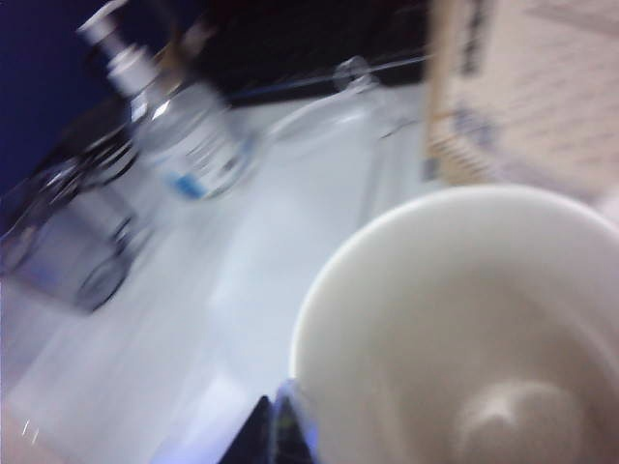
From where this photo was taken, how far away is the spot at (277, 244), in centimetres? The camera is 32.6 centimetres from the spot at (277, 244).
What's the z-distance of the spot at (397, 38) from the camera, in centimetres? 35.8 centimetres from the camera.
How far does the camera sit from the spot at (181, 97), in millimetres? Close to 367 millimetres.
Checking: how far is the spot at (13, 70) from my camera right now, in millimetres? Somewhere near 606 millimetres.
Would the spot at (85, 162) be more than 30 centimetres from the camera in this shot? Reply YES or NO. YES
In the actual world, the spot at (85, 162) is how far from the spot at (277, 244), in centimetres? 43.1 centimetres or so.
